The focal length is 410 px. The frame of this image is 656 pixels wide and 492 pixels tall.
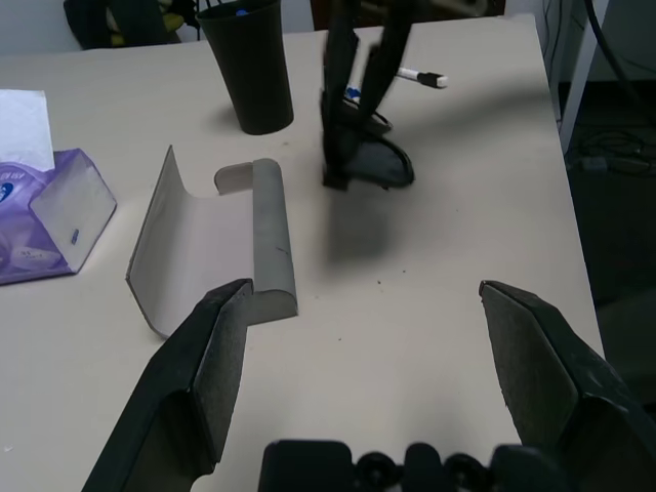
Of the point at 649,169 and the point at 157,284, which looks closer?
the point at 157,284

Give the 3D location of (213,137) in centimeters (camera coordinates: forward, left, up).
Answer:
(43.8, 12.5, 11.9)

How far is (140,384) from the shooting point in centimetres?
7.3

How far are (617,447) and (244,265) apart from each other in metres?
0.23

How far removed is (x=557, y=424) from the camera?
3.00 inches

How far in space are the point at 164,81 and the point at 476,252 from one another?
580mm

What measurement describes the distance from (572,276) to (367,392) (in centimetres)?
13.2

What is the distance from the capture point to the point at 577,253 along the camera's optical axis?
0.760 ft

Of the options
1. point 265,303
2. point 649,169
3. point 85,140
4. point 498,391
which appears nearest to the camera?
point 498,391

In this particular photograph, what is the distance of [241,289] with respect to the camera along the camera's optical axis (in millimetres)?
113

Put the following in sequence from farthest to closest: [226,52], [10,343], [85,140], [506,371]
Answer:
[85,140]
[226,52]
[10,343]
[506,371]

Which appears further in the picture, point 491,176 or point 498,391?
point 491,176

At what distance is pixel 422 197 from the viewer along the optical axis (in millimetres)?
298

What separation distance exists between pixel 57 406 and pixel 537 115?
0.42 metres

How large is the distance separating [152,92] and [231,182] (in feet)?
1.18

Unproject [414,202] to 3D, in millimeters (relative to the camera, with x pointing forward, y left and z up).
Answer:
(295, -63, 32)

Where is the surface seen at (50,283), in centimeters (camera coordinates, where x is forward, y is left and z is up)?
(29.1, 20.4, -2.7)

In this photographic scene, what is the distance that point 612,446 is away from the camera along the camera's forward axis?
0.220ft

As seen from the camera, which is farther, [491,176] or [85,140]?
[85,140]

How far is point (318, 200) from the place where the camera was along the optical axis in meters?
0.32

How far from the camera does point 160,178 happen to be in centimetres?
27.8

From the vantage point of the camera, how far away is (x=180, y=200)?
0.31 meters

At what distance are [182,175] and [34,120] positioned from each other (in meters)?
0.12
